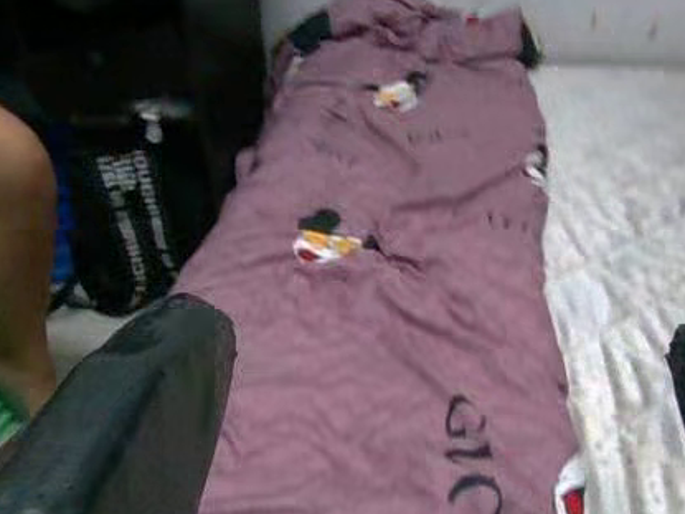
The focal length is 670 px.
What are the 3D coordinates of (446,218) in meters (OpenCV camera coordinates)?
(0.127, -0.045, 0.811)

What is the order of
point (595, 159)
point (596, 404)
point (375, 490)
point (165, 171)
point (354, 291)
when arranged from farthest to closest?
point (165, 171), point (595, 159), point (354, 291), point (596, 404), point (375, 490)

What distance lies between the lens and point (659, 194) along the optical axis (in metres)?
0.896

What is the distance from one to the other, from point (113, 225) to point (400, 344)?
0.825 metres

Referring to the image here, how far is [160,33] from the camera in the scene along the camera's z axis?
1.111 m

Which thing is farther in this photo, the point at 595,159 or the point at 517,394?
the point at 595,159

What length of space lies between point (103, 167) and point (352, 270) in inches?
27.52

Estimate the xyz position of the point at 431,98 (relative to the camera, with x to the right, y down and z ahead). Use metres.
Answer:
(0.148, -0.260, 1.116)

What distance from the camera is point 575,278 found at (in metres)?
0.744

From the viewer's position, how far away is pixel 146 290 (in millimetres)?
1343

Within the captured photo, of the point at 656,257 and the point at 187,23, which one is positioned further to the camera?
the point at 187,23

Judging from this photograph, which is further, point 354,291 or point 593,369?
point 354,291

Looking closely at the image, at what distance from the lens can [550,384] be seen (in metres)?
0.572

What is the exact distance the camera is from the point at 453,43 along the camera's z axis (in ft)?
4.189

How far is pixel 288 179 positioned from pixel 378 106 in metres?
0.252

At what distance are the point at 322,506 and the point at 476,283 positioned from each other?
12.70 inches

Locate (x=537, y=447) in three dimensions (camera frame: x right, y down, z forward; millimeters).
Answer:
(154, 150, 511)

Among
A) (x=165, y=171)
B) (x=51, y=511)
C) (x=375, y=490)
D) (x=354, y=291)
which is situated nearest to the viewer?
(x=51, y=511)

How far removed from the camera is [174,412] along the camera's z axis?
0.252 ft

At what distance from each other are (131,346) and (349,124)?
994 millimetres

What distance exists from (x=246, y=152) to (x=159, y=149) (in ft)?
0.537

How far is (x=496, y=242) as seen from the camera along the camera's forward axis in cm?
76.2

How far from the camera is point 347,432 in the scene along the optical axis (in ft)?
1.840
